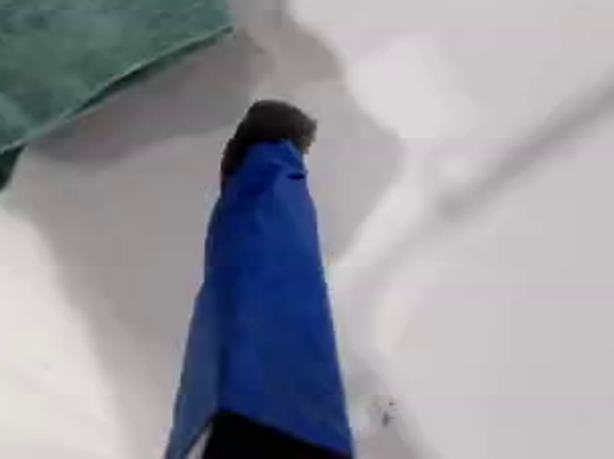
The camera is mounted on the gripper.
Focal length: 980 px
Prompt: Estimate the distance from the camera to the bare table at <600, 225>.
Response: Maybe 18.2 cm.

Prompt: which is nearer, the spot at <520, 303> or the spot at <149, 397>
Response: That would be the spot at <520, 303>.

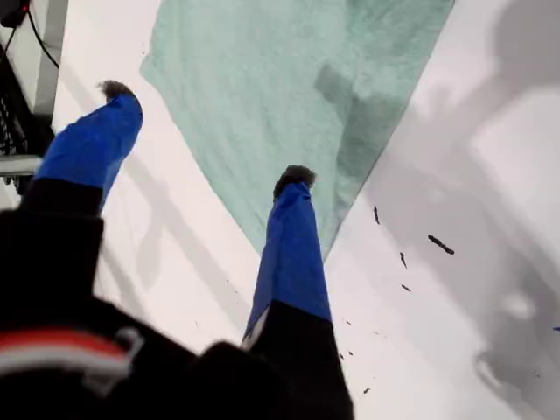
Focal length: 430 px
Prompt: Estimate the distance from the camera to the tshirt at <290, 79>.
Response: Maybe 27.6 cm.

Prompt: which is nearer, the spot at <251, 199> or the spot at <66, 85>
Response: That would be the spot at <251, 199>.

